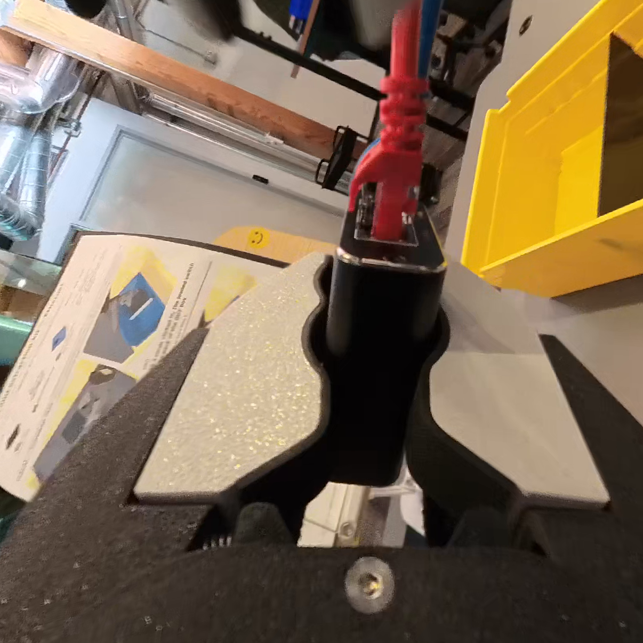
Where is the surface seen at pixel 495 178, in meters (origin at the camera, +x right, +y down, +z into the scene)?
(0.192, -0.157, 0.430)

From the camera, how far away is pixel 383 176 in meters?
0.079

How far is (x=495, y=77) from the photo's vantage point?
0.699 metres

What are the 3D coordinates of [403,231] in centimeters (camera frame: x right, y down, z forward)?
(1.8, -2.0, 8.7)

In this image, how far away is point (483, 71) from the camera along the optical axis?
244.6 centimetres

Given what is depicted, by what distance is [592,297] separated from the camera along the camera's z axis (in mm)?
363

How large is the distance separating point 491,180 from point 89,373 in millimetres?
469

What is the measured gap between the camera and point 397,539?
1.918 ft

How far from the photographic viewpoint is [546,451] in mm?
67

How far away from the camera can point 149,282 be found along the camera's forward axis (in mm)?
495

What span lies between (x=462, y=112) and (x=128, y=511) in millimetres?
3123

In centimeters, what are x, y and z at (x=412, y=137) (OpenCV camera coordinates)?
(1.8, -3.5, 7.6)

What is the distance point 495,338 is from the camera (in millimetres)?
89

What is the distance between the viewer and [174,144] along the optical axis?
160.51 inches
